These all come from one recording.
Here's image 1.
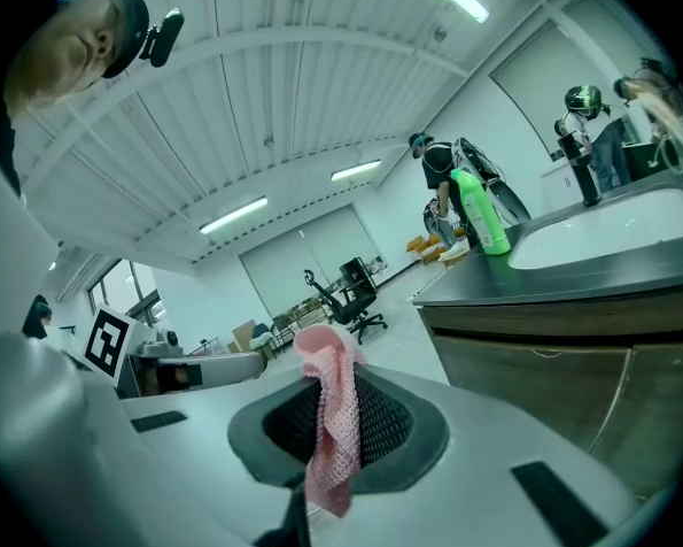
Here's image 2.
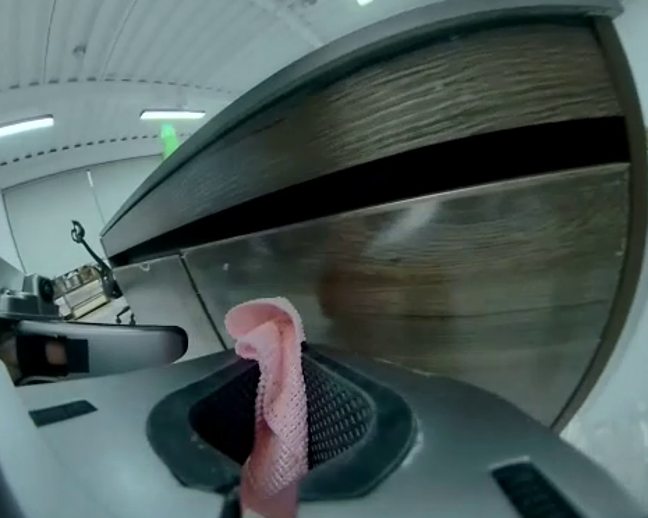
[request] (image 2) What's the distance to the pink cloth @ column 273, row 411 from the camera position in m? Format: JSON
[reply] {"result_m": 0.09}
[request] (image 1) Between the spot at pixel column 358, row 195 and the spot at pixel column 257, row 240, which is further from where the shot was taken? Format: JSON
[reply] {"result": "spot at pixel column 358, row 195"}
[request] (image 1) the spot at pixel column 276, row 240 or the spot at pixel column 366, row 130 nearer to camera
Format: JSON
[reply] {"result": "spot at pixel column 366, row 130"}
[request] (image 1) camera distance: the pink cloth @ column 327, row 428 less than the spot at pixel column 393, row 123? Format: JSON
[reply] {"result": true}
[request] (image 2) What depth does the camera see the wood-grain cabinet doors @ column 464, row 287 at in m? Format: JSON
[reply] {"result_m": 0.11}
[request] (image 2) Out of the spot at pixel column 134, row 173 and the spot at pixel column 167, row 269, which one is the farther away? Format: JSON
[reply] {"result": "spot at pixel column 134, row 173"}
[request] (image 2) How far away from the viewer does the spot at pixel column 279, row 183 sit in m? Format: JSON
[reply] {"result_m": 0.12}
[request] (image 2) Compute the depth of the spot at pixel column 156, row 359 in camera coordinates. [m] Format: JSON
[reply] {"result_m": 0.11}
